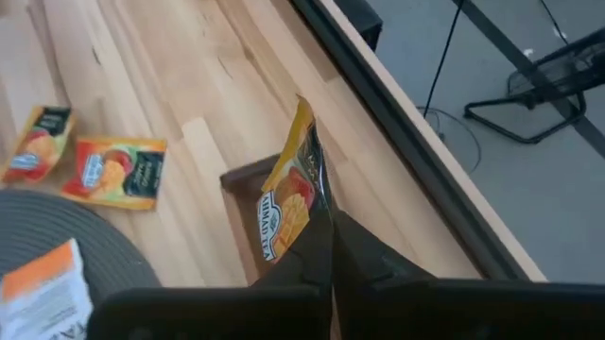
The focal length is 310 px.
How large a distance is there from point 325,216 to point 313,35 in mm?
257

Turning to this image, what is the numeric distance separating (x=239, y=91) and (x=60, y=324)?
23.0cm

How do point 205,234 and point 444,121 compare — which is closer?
point 205,234

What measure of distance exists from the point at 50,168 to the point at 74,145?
26mm

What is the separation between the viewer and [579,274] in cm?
98.6

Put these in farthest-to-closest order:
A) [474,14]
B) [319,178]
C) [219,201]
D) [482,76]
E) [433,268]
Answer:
[474,14] > [482,76] > [219,201] > [433,268] > [319,178]

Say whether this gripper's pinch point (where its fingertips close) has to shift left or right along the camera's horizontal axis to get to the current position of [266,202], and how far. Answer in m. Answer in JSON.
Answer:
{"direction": "left", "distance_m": 0.027}

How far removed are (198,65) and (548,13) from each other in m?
1.656

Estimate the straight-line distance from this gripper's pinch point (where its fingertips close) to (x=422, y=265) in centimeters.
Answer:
15.8

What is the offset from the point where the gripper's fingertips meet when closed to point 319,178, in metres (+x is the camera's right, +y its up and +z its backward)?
(-0.003, 0.016, -0.013)

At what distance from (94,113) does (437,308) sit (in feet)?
1.101

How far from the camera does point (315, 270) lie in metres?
0.064

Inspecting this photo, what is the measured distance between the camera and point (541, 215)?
1.048 m

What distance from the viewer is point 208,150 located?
271 mm

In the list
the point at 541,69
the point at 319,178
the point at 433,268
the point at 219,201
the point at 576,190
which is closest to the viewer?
the point at 319,178

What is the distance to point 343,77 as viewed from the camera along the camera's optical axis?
11.37 inches

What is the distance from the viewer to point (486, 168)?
110.4 cm

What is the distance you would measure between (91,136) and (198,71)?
11.4cm

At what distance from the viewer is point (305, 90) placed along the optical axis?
0.941 feet

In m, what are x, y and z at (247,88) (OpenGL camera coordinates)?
(-0.050, 0.079, -0.290)

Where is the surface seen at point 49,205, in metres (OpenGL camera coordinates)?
(-0.213, -0.029, -0.258)

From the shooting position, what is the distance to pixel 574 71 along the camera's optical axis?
0.891 metres

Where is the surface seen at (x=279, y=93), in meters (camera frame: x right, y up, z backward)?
(-0.019, 0.073, -0.287)

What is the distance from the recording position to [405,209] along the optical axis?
24.7 cm

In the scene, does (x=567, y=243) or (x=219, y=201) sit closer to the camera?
(x=219, y=201)

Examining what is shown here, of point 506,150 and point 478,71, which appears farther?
point 478,71

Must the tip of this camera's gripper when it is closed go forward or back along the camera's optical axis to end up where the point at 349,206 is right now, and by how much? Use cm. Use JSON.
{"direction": "forward", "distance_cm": 14.1}
